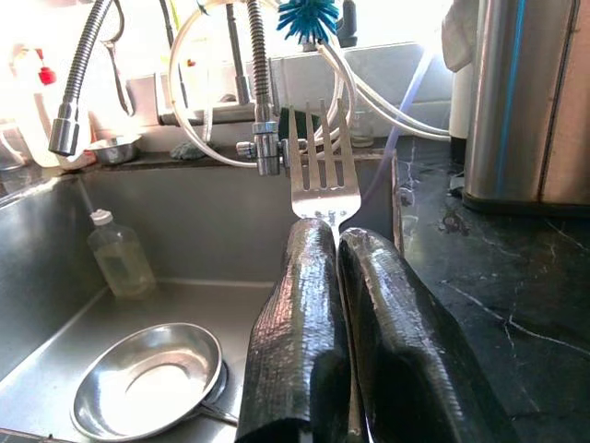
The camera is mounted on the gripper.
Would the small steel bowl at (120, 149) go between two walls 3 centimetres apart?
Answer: no
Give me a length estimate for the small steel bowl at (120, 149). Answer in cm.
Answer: 7.0 centimetres
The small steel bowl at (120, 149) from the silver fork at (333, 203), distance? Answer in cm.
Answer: 55.7 centimetres
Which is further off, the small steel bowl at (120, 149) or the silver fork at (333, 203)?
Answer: the small steel bowl
